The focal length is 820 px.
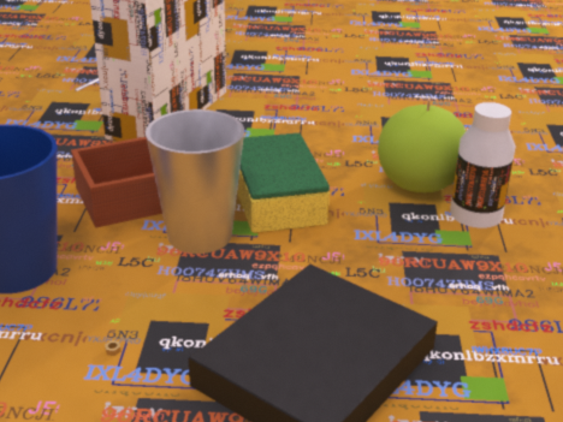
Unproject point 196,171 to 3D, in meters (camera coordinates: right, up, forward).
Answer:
(-0.064, 0.030, 0.625)

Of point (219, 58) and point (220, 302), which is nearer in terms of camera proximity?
point (220, 302)

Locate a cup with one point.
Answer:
(196, 176)

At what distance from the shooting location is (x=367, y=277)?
652 millimetres

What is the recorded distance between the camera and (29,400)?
0.535 m

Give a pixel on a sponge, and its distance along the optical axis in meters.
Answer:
(282, 184), 0.695 meters

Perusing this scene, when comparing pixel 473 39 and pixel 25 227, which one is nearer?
pixel 25 227

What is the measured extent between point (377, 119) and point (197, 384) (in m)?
0.446

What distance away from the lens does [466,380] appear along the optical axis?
55.4 centimetres

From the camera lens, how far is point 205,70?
0.888 m

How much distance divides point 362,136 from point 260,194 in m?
0.217

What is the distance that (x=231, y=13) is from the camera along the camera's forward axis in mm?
1186

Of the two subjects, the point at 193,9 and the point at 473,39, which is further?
the point at 473,39

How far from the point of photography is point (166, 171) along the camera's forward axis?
2.074 ft

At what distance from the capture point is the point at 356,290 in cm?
59.5

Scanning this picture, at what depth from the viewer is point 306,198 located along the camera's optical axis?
2.278 feet

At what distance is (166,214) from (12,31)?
565mm

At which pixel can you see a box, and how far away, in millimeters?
(313,360), 532 millimeters

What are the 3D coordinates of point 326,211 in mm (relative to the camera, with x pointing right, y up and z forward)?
(39, 0, 706)

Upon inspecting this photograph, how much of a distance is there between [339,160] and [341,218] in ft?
0.351
